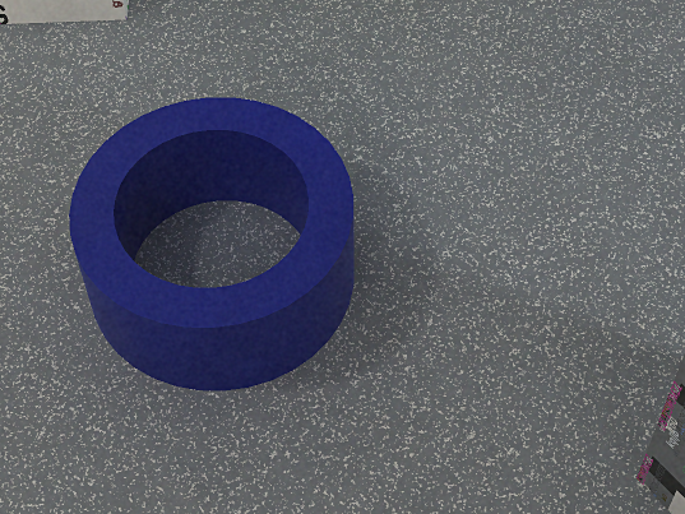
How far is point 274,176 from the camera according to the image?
1.847 feet

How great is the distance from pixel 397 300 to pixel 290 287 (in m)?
0.07

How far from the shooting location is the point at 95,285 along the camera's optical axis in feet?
1.67

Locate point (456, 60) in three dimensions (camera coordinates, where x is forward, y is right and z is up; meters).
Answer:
(0.633, 0.052, 0.091)

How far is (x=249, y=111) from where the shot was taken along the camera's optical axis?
55.5cm

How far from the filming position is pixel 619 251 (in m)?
0.57

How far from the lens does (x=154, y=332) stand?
0.51 meters

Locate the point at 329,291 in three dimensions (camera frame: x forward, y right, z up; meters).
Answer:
(0.523, -0.005, -0.013)

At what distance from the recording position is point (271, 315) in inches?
19.75

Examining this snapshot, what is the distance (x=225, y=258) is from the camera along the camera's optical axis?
0.57 m

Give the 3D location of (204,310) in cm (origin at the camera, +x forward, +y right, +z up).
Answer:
(50.2, -5.1, -2.0)

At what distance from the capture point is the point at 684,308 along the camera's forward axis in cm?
55.7

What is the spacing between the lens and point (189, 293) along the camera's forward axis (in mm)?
506
